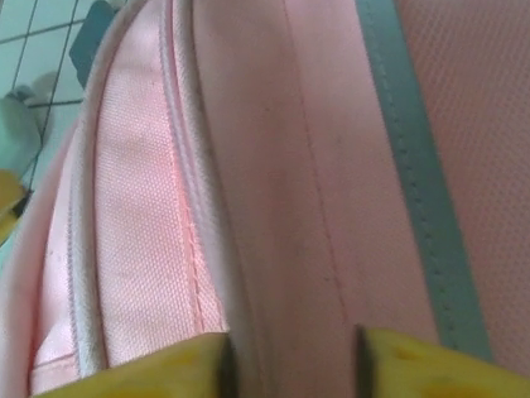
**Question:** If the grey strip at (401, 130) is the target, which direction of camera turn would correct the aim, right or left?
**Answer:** Right

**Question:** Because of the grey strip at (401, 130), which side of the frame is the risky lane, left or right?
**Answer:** Right

